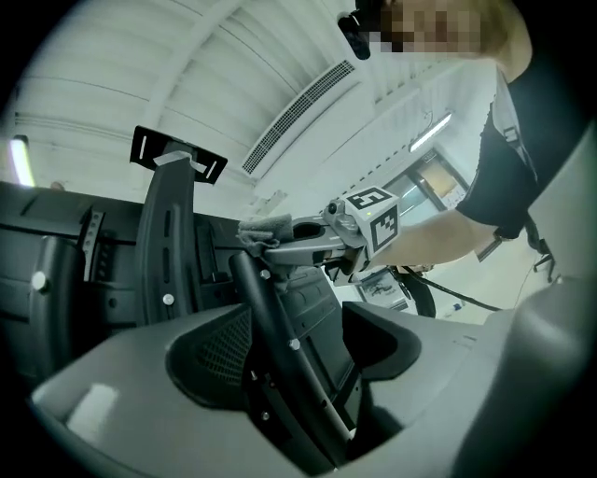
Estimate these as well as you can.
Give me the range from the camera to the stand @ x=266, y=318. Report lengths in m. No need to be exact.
Somewhere near 0.15 m.
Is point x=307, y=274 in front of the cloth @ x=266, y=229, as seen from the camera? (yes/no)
No.
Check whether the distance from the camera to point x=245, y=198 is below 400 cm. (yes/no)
Yes.
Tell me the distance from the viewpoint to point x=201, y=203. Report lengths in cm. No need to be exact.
Roughly 165 cm.
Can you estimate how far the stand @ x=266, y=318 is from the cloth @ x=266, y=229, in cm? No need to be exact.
Close to 11 cm.
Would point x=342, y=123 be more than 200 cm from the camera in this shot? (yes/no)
No.
